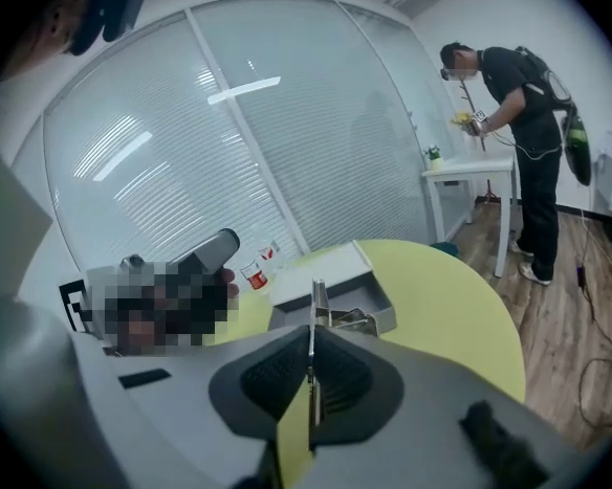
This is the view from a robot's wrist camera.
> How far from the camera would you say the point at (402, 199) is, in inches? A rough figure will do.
38 inches
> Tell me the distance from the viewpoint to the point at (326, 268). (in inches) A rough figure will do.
16 inches
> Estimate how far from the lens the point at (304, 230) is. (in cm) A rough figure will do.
78 centimetres
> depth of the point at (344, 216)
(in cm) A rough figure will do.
84 centimetres
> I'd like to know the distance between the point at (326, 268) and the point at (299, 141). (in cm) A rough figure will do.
62 centimetres
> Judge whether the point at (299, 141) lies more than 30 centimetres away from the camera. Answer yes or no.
Yes
